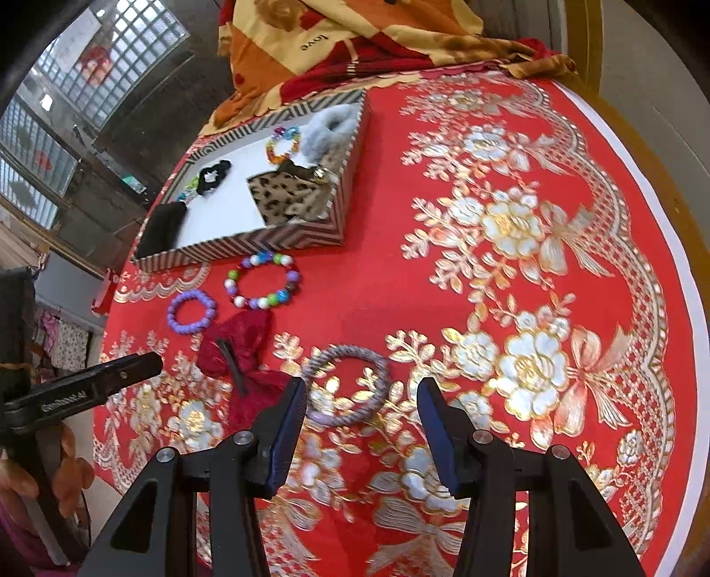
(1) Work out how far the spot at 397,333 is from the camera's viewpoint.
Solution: I'd say 175 mm.
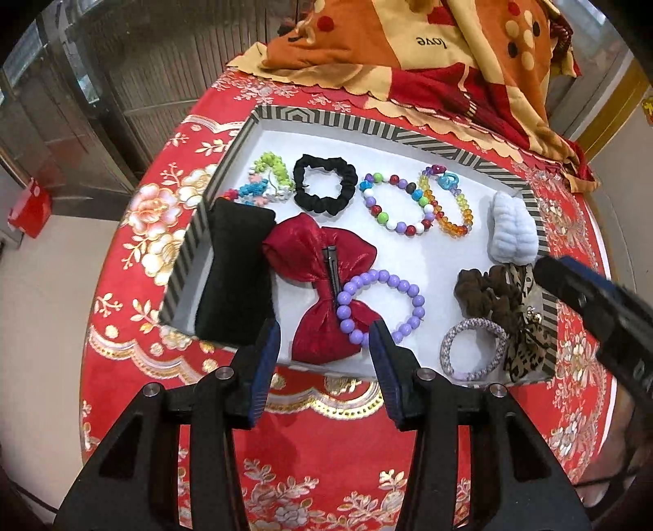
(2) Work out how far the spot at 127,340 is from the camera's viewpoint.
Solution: I'd say 159 mm.
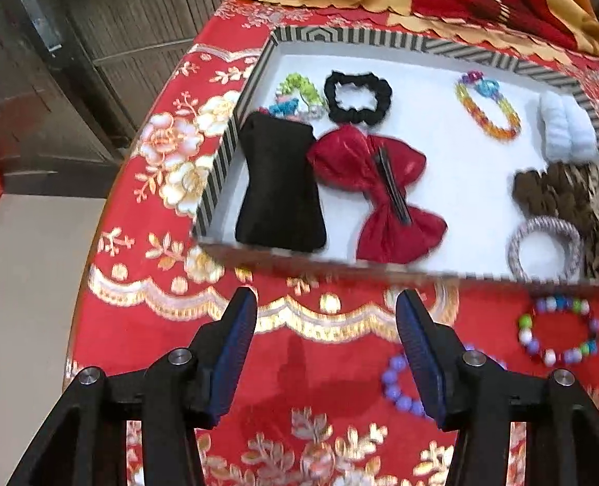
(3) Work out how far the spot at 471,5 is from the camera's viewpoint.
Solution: I'd say 292 mm.
